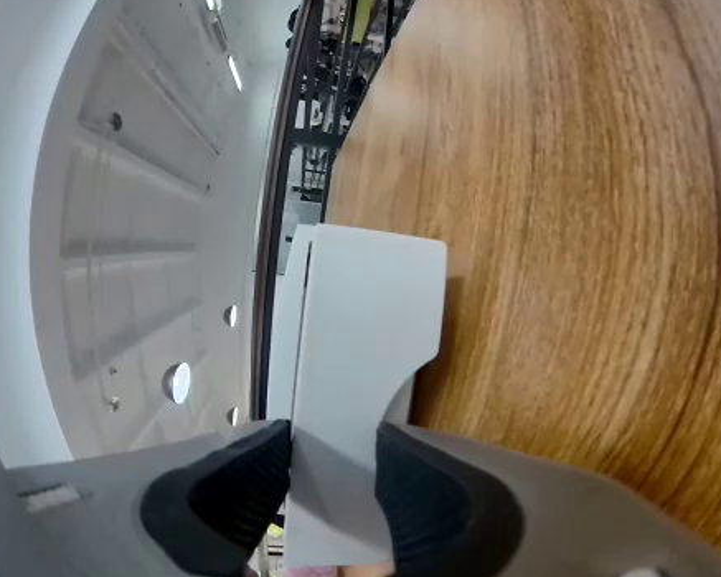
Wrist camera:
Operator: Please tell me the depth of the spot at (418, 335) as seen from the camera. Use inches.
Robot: Estimated at 4.5 in.
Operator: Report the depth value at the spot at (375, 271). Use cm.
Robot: The spot at (375, 271) sits about 11.3 cm away.
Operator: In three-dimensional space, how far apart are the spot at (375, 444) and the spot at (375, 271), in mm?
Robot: It comes to 81 mm.
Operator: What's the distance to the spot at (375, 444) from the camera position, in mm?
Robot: Estimated at 105 mm.
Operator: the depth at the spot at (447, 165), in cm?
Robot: The camera is 14.9 cm from the spot at (447, 165).
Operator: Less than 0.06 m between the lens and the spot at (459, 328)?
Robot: No
